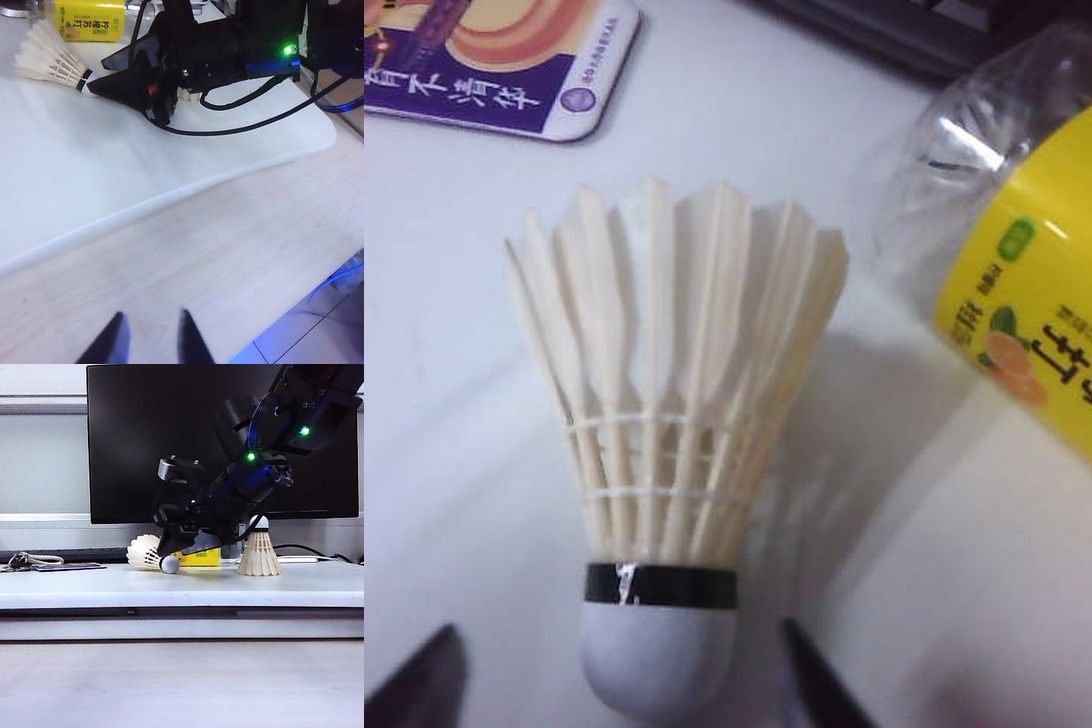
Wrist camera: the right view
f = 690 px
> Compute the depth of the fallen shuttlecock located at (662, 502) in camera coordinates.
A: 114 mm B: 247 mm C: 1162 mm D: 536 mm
A
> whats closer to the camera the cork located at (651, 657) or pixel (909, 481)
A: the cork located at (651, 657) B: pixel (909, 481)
A
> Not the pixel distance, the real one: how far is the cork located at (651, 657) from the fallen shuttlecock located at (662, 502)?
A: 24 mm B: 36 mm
A
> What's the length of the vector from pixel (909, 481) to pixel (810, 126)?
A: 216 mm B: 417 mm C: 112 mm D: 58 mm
C
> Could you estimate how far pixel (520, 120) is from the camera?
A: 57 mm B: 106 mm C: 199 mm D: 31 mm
C
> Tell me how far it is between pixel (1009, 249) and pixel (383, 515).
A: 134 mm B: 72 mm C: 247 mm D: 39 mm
A
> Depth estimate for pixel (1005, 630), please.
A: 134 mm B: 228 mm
A
